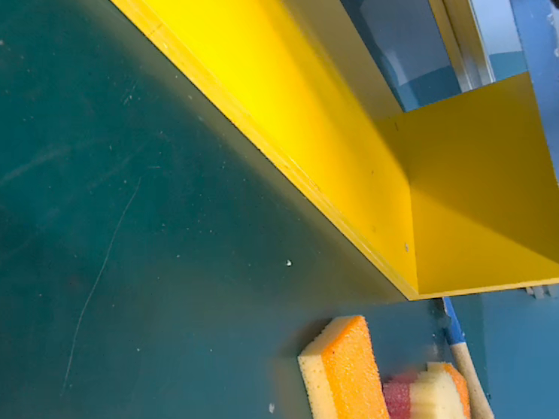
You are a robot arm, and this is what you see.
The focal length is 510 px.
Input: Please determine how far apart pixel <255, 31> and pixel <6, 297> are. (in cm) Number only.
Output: 22.4
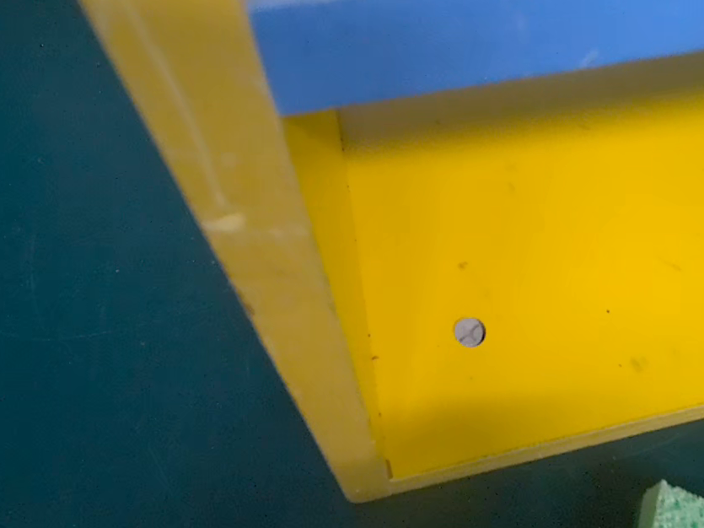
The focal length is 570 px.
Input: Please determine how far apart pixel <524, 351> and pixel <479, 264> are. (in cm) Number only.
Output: 3.2
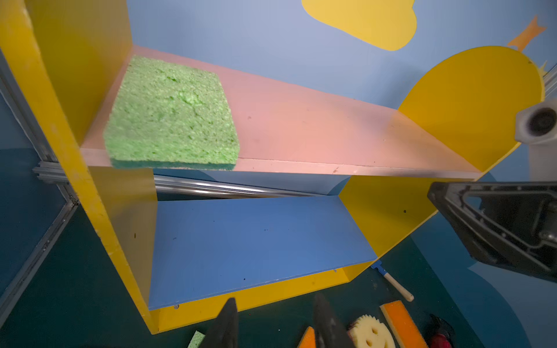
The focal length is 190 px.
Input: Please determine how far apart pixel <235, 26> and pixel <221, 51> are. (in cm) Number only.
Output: 4.9
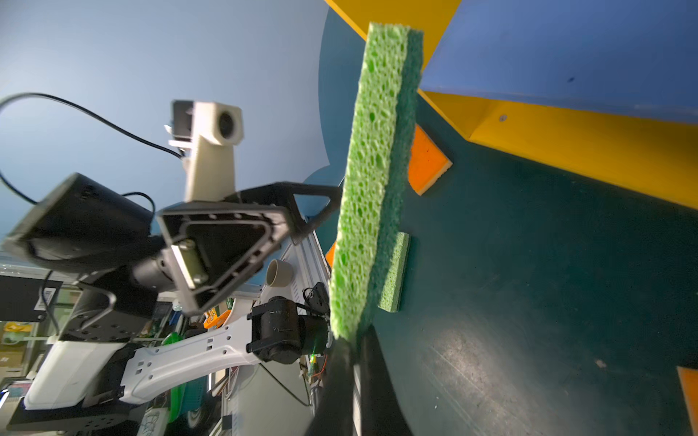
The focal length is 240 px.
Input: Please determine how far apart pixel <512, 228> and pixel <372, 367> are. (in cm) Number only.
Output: 29.3
